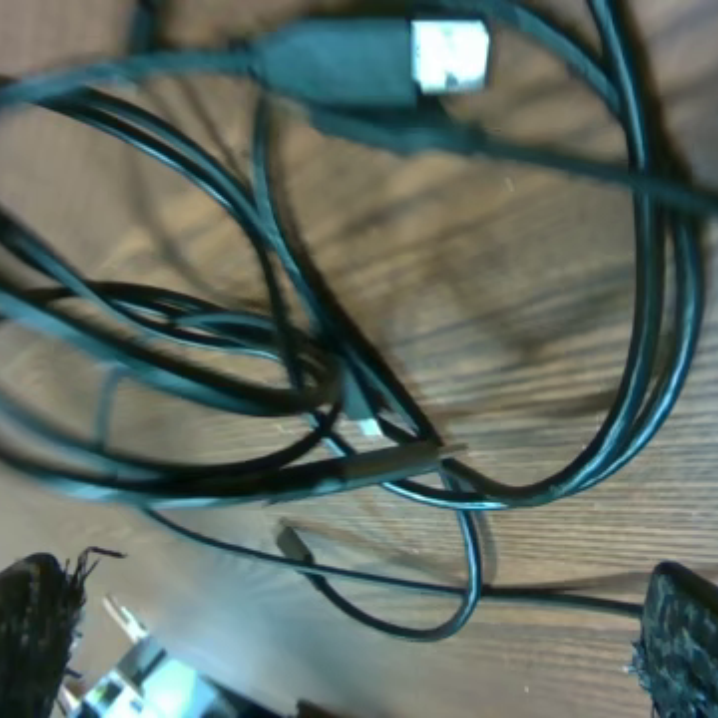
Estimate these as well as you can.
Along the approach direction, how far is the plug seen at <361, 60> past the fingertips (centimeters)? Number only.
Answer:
5.8
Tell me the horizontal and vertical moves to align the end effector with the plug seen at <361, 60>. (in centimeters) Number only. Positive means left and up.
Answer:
[0.1, 7.1]
